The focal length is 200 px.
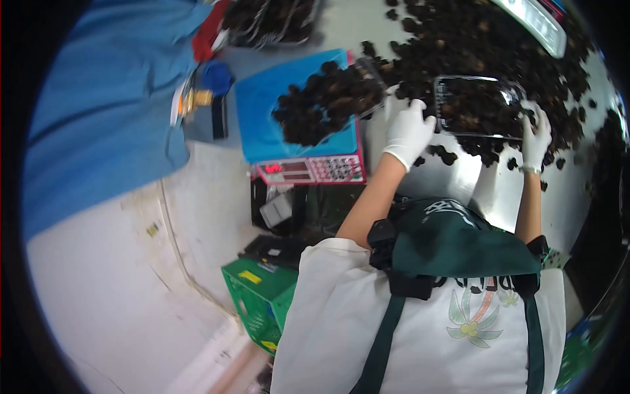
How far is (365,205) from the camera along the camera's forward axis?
321mm

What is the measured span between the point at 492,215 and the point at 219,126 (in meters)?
0.897

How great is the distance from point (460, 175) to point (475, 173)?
0.041m

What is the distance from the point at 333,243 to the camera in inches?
12.68

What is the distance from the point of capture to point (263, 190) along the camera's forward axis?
158.1cm

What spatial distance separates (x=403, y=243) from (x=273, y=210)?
4.525 ft

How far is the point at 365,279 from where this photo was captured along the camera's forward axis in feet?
0.696

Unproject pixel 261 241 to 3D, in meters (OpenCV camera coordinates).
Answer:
(-0.368, 0.220, 1.031)

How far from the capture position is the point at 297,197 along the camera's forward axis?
129.5 cm

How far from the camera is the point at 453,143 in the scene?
0.396 metres

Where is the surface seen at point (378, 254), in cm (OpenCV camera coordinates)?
(5.7, 6.2, 22.2)

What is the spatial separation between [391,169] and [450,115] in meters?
0.195

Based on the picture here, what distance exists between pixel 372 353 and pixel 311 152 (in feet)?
1.270

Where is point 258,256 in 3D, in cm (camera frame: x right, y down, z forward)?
(-35.6, 28.0, 94.3)

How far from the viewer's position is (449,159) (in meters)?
0.408

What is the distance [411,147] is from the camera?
0.294 metres

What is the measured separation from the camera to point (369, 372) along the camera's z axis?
124mm
